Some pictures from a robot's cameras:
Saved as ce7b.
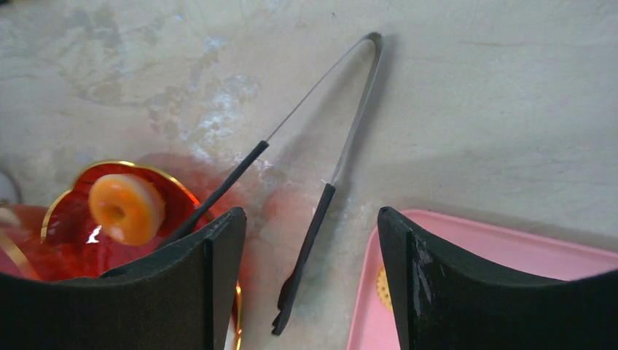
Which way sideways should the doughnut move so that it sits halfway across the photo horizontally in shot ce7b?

Right

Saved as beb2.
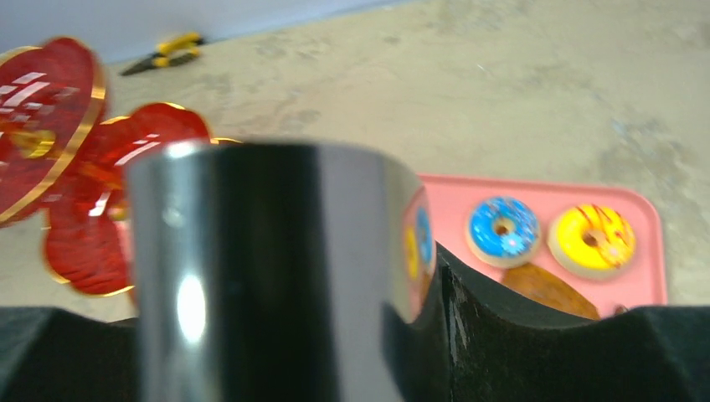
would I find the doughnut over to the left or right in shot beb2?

Right

